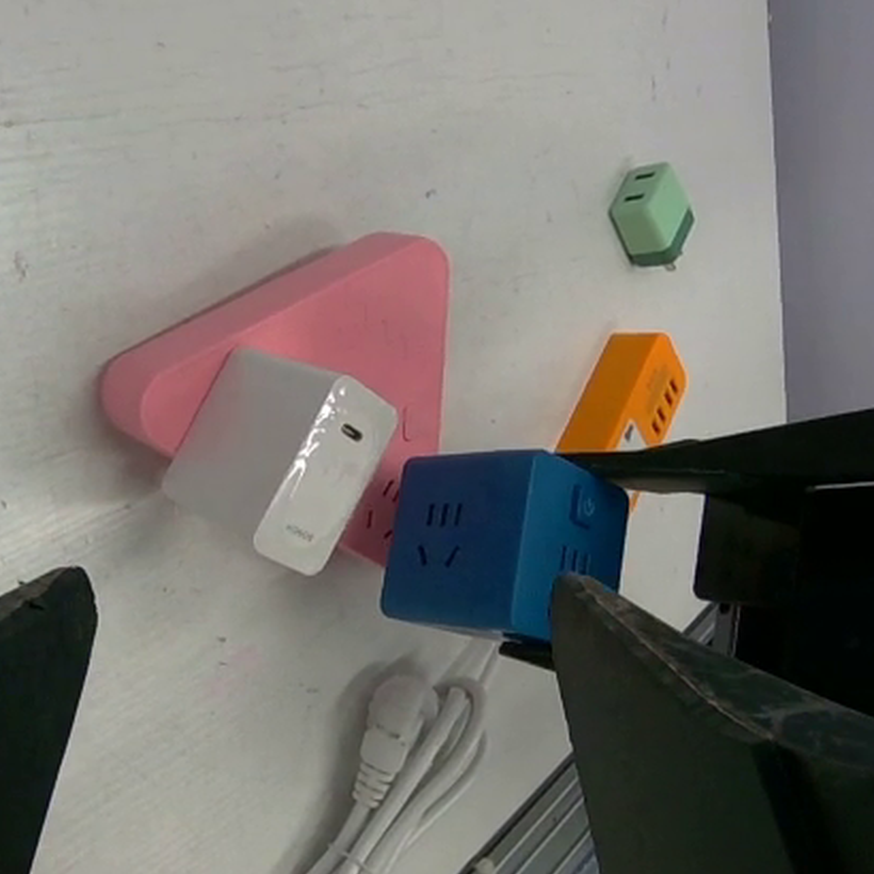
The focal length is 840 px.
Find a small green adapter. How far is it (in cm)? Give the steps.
Pixel: (651, 212)
Endpoints: (633, 171), (673, 261)
Apparent size = √((673 − 633)² + (261 − 171)²) = 98 px
Actual size ≈ 5.7 cm
Distance = focal length × actual size ÷ apparent size = 840 × 5.7 ÷ 98 = 48.9 cm
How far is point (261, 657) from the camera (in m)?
0.339
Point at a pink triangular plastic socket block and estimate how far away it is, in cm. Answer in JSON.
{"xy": [361, 310], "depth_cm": 29.7}
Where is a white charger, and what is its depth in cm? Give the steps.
Pixel: (282, 448)
Endpoints: (237, 534), (325, 371)
Apparent size = √((325 − 237)² + (534 − 371)²) = 185 px
Actual size ≈ 5.1 cm
Distance = focal length × actual size ÷ apparent size = 840 × 5.1 ÷ 185 = 23.2 cm
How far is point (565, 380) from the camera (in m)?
0.471
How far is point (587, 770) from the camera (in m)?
0.127
